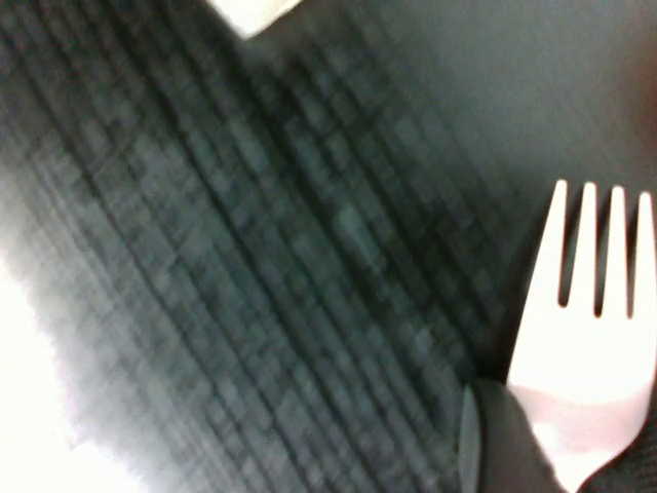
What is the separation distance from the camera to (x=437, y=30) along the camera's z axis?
11.8 cm

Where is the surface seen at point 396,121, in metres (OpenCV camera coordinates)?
(0.014, -0.027, 0.120)

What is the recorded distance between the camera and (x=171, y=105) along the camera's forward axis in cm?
12.2

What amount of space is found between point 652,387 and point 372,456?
0.180ft

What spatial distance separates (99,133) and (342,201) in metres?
0.05

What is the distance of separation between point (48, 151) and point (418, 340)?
3.24 inches

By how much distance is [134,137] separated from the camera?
12.3 cm

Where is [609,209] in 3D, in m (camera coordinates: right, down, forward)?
(0.054, -0.010, 0.119)

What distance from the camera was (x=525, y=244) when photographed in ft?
0.40

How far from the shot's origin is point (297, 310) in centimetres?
12.5

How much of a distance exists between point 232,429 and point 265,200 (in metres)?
0.05

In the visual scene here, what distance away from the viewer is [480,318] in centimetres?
12.1

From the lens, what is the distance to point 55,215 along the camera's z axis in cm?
12.6

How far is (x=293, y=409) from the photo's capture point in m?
0.13

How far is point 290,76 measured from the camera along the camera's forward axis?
12.0 centimetres

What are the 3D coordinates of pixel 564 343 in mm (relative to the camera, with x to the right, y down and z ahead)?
(45, 16, 119)

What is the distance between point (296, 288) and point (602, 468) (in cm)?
6.8
